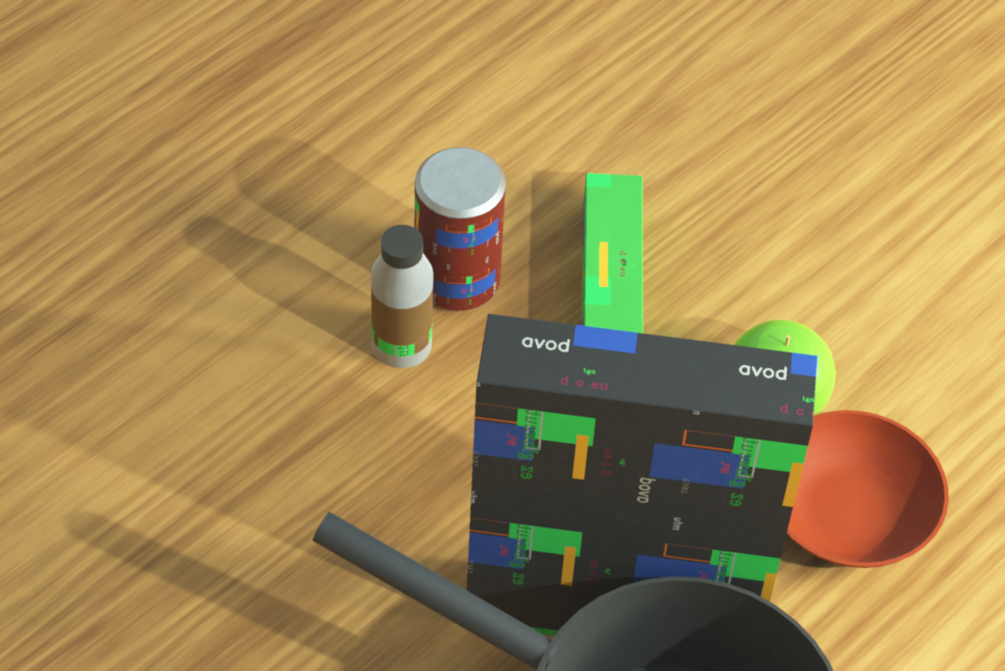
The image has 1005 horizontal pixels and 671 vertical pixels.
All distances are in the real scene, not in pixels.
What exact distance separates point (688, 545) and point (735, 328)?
1.046 feet

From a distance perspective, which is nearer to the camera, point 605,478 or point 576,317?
point 605,478

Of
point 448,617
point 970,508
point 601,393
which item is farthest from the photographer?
point 970,508

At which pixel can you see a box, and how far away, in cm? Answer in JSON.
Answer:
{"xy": [628, 463], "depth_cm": 153.9}

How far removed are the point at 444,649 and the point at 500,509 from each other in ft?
0.528

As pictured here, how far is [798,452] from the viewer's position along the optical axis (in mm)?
1504

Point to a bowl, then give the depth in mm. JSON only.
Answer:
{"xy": [867, 491], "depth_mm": 1800}

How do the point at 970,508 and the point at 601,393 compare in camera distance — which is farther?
the point at 970,508

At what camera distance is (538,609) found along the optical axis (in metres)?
1.698

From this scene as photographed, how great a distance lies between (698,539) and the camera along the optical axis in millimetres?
1599

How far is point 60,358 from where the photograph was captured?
6.065 feet

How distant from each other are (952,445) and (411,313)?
409mm

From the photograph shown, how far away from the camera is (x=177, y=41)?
2.037m

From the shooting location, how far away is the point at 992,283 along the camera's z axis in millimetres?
1921

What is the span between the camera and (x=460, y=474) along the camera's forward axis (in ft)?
5.909

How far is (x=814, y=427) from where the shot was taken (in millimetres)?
1804

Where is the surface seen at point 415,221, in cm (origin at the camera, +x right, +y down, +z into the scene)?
(-6.4, -8.4, 183.2)

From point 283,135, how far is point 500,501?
0.502 metres

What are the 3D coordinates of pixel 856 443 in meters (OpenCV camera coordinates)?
(0.258, 0.079, 1.812)
